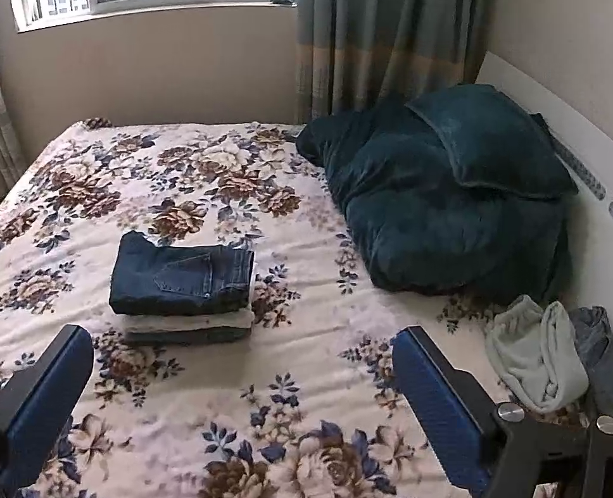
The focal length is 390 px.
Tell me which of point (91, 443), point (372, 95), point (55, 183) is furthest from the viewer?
point (372, 95)

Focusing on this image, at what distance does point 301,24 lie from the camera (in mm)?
1384

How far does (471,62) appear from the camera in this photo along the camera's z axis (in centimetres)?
150.7

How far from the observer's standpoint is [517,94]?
48.79 inches

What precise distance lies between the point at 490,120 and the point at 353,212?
504 mm

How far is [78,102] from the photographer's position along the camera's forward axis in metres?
1.55

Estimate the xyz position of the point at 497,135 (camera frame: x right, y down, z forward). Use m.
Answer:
(0.544, -0.301, 0.964)

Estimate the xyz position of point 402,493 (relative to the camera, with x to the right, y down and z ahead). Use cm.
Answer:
(19.3, 44.9, 60.4)

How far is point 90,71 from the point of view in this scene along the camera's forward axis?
1459 millimetres

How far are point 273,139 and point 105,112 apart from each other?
88.8 cm

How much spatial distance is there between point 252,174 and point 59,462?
3.332ft

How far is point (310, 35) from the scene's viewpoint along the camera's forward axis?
4.631 ft

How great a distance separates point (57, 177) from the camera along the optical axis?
1173mm

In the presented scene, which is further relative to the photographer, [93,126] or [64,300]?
[93,126]

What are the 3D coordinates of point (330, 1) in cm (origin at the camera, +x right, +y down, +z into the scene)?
(12.9, -95.9, 130.7)

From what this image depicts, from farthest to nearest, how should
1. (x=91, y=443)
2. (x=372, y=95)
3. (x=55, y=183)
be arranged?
(x=372, y=95) → (x=55, y=183) → (x=91, y=443)

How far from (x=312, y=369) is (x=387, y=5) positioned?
1.40 meters

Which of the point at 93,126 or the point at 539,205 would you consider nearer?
the point at 539,205

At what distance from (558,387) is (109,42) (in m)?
2.00

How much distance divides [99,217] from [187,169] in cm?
35.1

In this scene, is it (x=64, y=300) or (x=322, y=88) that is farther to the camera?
(x=322, y=88)

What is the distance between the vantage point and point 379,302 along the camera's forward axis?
0.94 meters

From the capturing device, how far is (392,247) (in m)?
0.92
